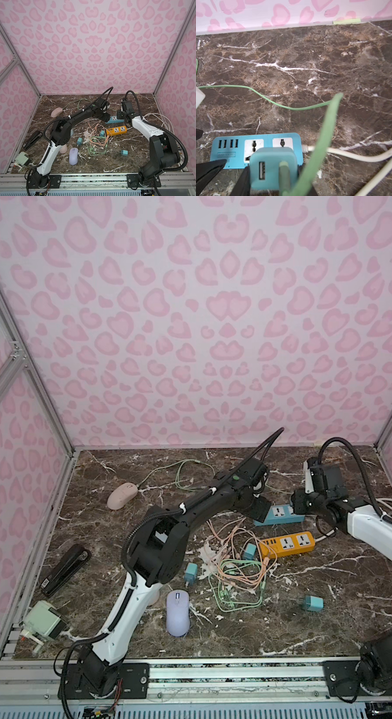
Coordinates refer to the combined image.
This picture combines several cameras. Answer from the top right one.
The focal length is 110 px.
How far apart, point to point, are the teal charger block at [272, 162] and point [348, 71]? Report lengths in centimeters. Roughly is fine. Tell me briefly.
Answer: Just about 26 centimeters.
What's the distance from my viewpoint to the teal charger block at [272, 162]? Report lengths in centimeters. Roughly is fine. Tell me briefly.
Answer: Approximately 9 centimeters.
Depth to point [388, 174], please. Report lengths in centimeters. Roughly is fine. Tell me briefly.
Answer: That's 22 centimeters.
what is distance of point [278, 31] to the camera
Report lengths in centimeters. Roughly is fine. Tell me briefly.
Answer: 32 centimeters, roughly.
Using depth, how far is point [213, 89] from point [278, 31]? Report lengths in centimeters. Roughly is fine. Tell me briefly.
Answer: It comes to 24 centimeters.
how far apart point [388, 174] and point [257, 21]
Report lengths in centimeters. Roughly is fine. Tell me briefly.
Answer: I get 45 centimeters.
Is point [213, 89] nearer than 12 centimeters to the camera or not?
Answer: No.
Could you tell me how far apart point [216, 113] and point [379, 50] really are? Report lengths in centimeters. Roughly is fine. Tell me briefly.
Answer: I get 41 centimeters.
